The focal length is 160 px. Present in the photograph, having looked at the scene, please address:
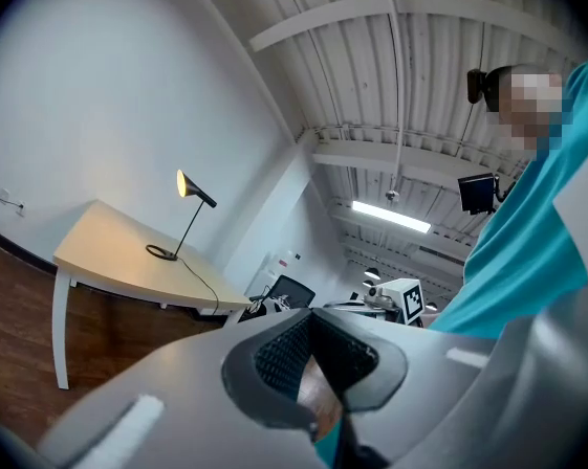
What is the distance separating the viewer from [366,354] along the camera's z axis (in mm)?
58

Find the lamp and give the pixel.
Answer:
(197, 190)

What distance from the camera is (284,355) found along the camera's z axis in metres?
0.07

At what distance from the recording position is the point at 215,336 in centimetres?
6.8

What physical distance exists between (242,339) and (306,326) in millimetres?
43

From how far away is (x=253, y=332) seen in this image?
75 millimetres

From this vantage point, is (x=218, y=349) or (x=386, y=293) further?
(x=386, y=293)

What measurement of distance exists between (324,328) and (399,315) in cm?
27.3

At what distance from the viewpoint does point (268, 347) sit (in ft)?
0.21

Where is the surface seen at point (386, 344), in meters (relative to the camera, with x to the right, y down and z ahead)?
(0.042, 0.050, 0.057)

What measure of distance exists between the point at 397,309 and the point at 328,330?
26.9 centimetres

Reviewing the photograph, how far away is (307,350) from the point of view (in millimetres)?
94

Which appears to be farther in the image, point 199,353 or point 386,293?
point 386,293

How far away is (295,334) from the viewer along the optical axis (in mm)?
83

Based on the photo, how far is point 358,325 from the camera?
0.08m

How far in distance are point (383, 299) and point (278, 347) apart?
29.9cm

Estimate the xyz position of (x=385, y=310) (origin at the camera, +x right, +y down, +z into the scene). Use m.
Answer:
(0.179, 0.149, 0.269)
